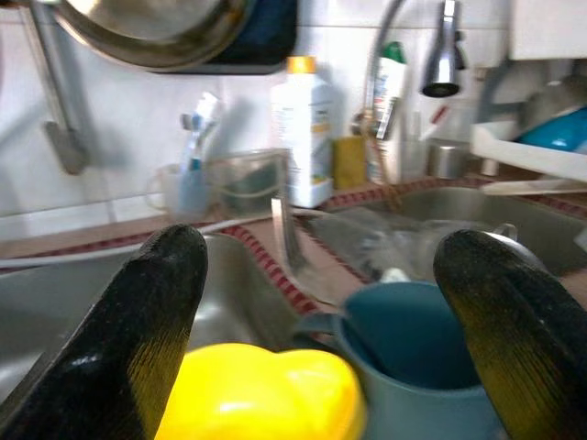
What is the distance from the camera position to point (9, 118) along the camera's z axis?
18.36 inches

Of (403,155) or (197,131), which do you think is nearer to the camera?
(197,131)

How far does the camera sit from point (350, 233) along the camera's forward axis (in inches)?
23.93

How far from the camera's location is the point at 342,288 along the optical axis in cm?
38.2

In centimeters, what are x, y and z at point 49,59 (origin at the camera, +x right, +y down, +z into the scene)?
(-30.6, -19.3, 44.8)

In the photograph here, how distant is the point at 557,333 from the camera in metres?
0.06

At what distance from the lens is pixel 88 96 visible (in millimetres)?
496

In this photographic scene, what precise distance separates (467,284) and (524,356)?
0.071 ft

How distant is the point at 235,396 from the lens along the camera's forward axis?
18.0 centimetres

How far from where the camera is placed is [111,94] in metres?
0.51

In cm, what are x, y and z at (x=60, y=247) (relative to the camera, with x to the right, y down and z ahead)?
(-32.4, 4.2, 49.5)

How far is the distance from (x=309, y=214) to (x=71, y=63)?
1.257 ft

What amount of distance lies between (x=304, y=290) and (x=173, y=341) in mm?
310

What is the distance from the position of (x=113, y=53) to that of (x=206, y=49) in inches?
4.61

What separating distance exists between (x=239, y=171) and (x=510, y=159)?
0.48m

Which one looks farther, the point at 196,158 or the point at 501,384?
the point at 196,158

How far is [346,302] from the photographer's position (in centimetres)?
20.8

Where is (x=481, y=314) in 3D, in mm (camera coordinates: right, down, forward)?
(40, 21, 80)

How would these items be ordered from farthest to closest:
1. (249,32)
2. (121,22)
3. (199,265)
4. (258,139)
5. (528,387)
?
1. (258,139)
2. (249,32)
3. (121,22)
4. (199,265)
5. (528,387)

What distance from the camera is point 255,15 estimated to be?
1.644ft

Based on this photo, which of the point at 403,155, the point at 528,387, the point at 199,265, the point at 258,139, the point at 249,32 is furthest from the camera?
the point at 403,155

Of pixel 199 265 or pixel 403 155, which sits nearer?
pixel 199 265

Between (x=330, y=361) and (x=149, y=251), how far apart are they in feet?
0.37
